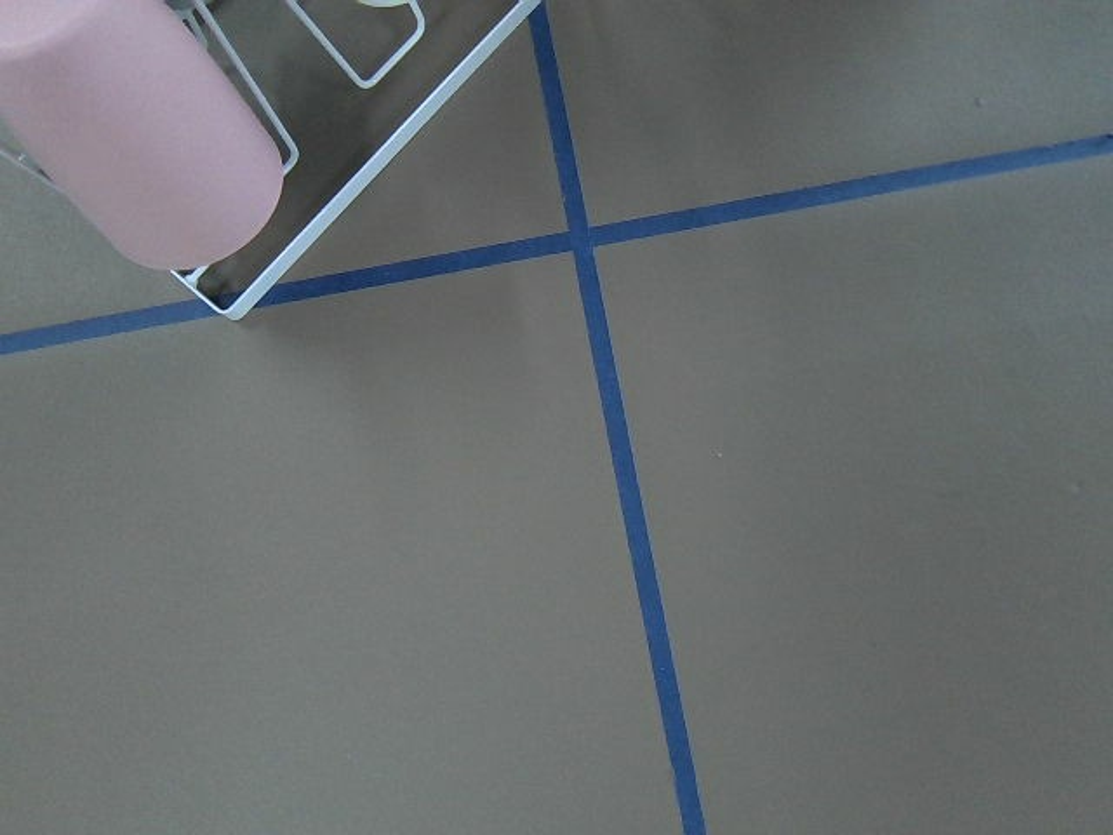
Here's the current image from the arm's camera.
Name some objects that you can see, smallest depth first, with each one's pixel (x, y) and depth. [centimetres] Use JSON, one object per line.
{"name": "pink cup", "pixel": [115, 101], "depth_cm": 25.8}
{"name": "white wire dish rack", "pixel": [341, 87], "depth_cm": 40.2}

